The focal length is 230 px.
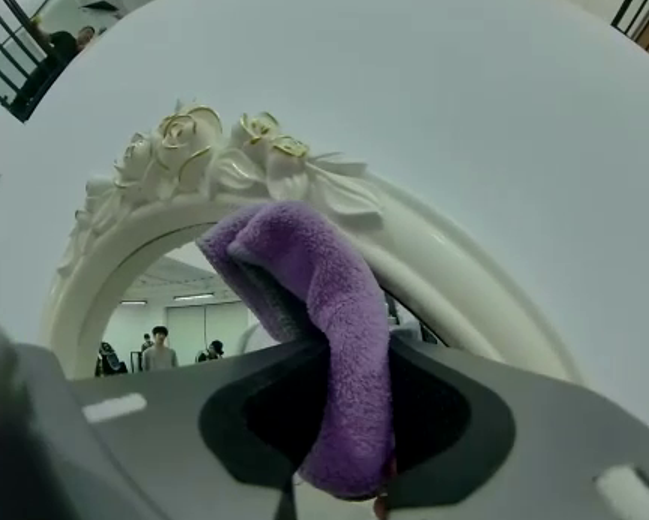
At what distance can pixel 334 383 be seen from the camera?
0.093m

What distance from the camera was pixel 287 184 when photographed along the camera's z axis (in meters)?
0.125

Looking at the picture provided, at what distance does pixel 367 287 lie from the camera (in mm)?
99

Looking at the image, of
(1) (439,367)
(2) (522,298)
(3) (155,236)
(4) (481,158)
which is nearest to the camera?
(1) (439,367)

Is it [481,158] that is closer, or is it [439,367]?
[439,367]

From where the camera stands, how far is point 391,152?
5.05 inches

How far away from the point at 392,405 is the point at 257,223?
0.104 meters

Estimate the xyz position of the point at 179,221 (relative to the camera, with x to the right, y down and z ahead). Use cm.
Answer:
(-11.0, -2.6, 16.0)

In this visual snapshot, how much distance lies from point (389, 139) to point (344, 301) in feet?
0.354

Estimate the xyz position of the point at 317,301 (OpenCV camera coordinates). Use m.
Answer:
(-0.003, 0.018, 0.102)

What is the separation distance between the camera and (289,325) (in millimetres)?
117

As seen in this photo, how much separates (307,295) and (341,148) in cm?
9.3

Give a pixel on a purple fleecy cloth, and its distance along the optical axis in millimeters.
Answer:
(322, 301), 101 millimeters

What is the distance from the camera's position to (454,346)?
4.00 inches

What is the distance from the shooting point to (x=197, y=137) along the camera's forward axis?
131 millimetres

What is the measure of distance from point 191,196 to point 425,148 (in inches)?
6.35

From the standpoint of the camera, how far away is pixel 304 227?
0.341 ft

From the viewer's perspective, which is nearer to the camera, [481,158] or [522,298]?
[522,298]
